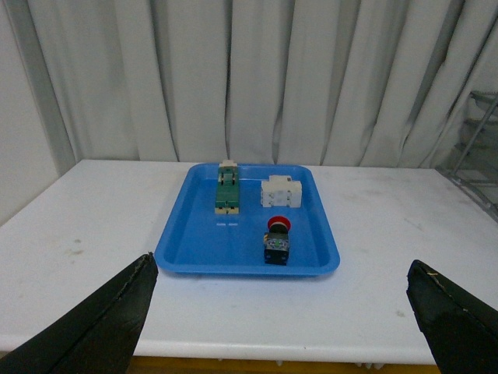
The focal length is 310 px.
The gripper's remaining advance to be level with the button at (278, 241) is 11.1 inches.
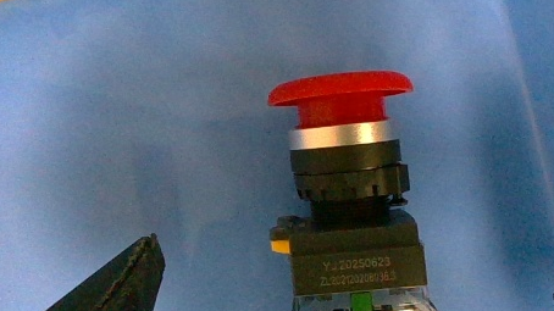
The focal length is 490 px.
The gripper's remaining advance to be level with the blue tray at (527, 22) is 2.3 inches.
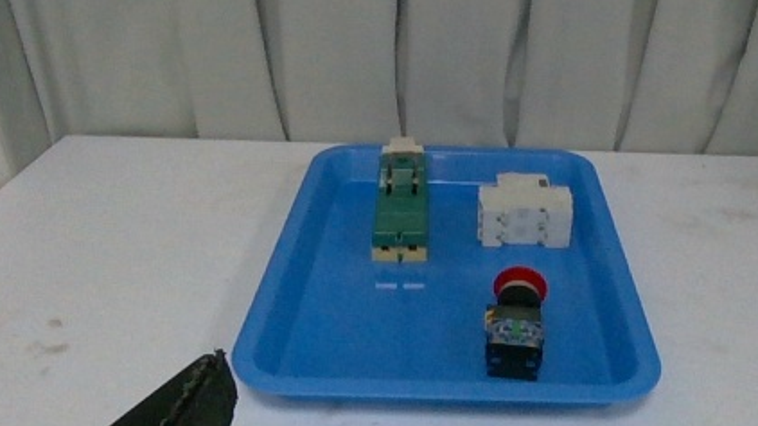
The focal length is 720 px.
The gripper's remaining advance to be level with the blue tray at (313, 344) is 11.8 inches.
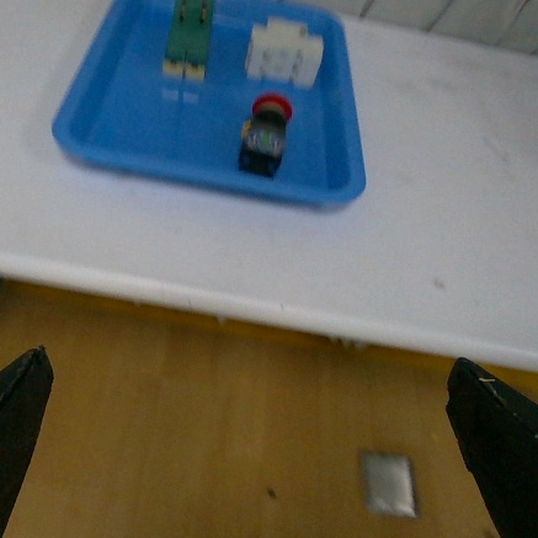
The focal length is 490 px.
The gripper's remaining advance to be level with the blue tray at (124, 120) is 14.9 inches.
